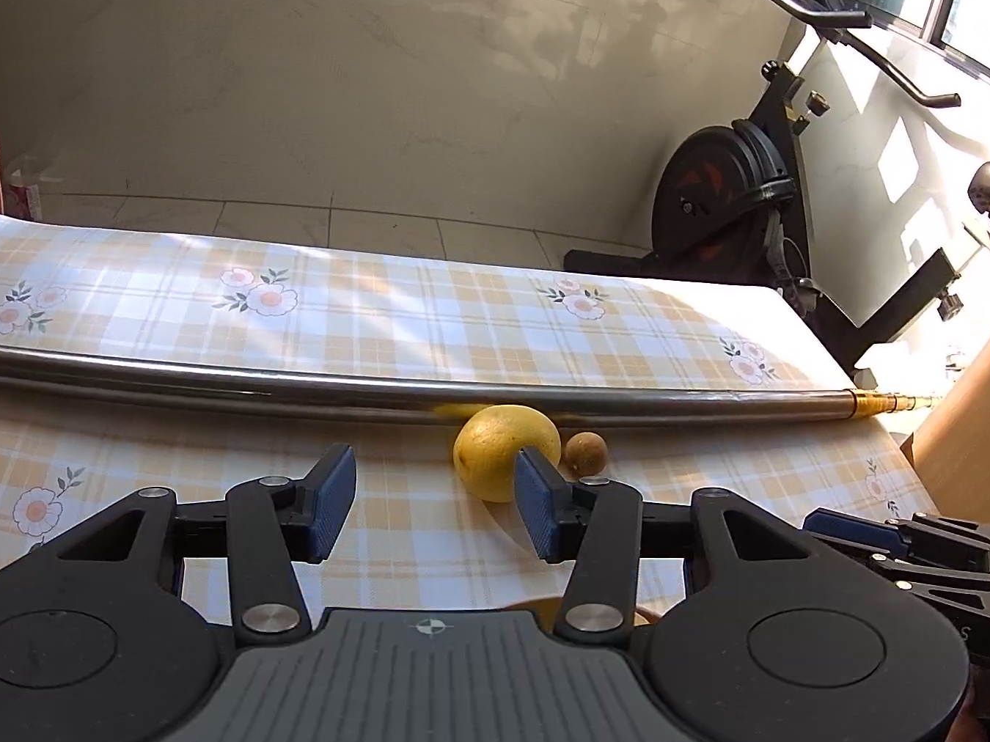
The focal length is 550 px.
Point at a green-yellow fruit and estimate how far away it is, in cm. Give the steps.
Position in the image: (488, 441)
Edge pixels: (463, 482), (543, 414)
Size in the image = √((543 − 463)² + (482 − 414)²) = 105 px
Physical size ≈ 5.7 cm
Depth = focal length × physical size ÷ size in the image = 550 × 5.7 ÷ 105 = 29.9 cm
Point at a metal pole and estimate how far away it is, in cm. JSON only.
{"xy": [53, 372], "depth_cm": 27.9}
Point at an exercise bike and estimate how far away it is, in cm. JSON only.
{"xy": [729, 200], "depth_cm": 112.2}
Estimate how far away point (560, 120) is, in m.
1.385
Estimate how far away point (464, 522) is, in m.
0.295
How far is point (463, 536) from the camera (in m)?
0.287
